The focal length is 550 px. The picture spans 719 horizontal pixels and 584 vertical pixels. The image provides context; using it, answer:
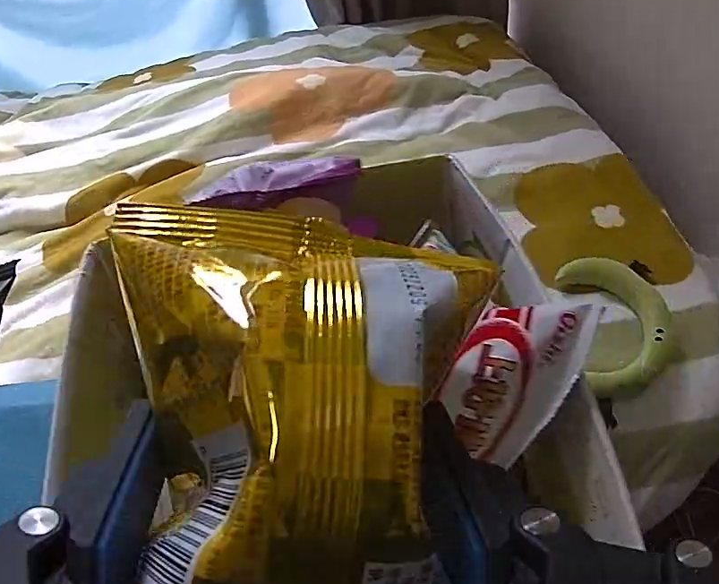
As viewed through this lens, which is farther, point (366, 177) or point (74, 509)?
point (366, 177)

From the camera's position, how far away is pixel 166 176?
82.8 cm

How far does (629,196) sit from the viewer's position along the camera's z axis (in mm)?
711

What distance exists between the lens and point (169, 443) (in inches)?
3.88

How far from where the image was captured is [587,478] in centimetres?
21.5

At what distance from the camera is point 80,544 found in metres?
0.069

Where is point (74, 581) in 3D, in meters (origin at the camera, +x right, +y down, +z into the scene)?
(-0.040, 0.043, 0.064)

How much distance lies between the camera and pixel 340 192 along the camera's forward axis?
0.261 metres

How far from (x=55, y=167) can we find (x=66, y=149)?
0.198 ft

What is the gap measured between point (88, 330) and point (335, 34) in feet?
3.430

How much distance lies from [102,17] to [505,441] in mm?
1452

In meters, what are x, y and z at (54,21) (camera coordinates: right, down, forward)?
(-0.794, -0.724, 1.162)

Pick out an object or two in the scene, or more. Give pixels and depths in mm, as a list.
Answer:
- box (475, 228): 321 mm
- gold foil bag (283, 381): 87 mm

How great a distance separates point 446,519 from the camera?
0.086 metres

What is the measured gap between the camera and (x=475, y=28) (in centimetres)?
109.9

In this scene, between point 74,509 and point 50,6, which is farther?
point 50,6

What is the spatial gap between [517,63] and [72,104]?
0.914 metres
